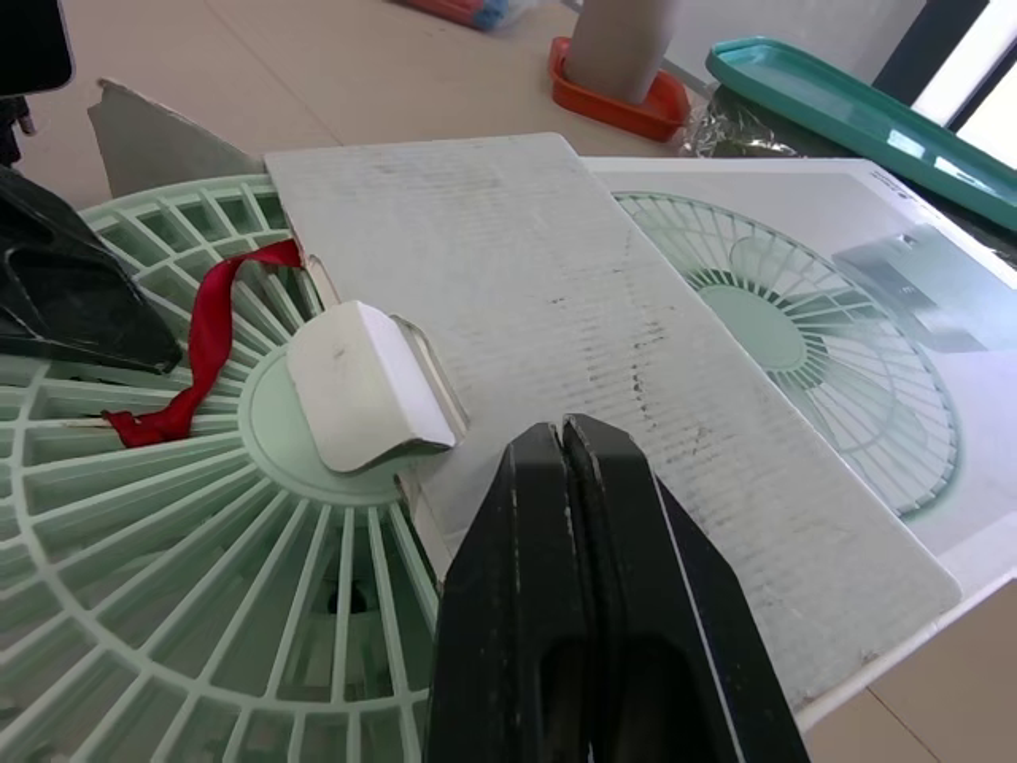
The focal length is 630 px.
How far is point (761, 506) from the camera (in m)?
0.11
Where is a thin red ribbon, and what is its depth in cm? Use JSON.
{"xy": [210, 342], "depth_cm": 11.2}
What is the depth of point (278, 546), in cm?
9.4
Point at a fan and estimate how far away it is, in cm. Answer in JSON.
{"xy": [823, 342], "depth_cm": 16.1}
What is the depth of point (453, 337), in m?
0.12
